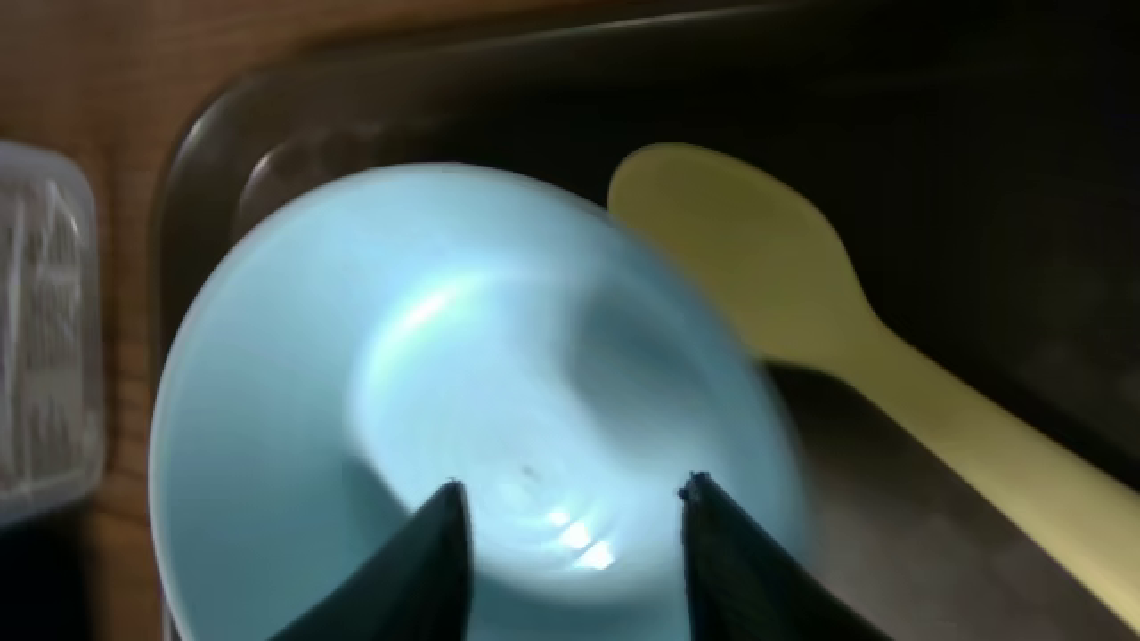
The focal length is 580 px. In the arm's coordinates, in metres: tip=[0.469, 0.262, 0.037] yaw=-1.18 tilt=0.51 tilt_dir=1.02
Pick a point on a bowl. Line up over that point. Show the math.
Bowl: pixel (437, 335)
Going straight down, the gripper lands at: (607, 480)
Gap right in the picture ≈ -0.040 m
Gap up in the picture ≈ 0.029 m
Picture right, in the arm's axes = (cos(yaw), sin(yaw)) = (cos(-1.18), sin(-1.18)) = (0.381, -0.925)
Picture up, in the arm's axes = (-sin(yaw), cos(yaw)) = (0.925, 0.381)
Move = gap right × picture right + gap up × picture up = -0.040 × (0.381, -0.925) + 0.029 × (0.925, 0.381) = (0.012, 0.048) m
Goal = tip + move = (0.469, 0.262) + (0.012, 0.048) = (0.481, 0.310) m
Length of the move = √(0.012² + 0.048²) = 0.049 m
Lined up before moving (within 0.02 m)? 0.049 ≥ 0.02, so no
